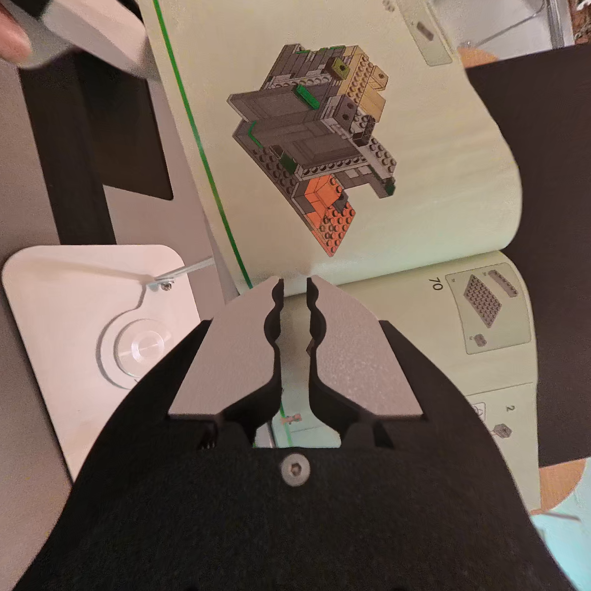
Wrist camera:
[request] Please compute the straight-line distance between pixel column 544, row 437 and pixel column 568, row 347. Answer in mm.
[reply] About 66 mm, straight-line.
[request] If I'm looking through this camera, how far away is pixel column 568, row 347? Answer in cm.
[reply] It's about 17.2 cm away.
